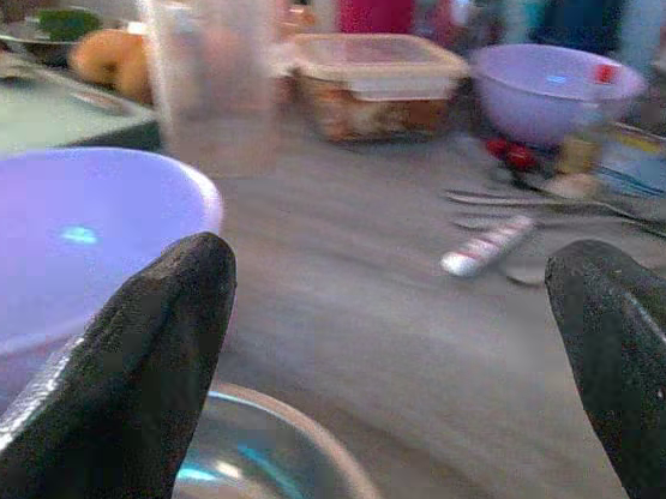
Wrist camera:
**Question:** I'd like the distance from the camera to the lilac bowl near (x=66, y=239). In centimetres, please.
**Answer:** 23.3 centimeters.

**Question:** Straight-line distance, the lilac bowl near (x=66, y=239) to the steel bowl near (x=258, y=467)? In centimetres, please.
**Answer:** 14.9 centimeters.

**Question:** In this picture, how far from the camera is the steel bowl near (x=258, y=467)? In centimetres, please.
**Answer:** 15.2 centimeters.

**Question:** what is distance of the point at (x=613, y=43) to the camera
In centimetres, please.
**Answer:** 45.6 centimeters.

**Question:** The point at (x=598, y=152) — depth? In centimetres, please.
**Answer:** 34.4 centimeters.

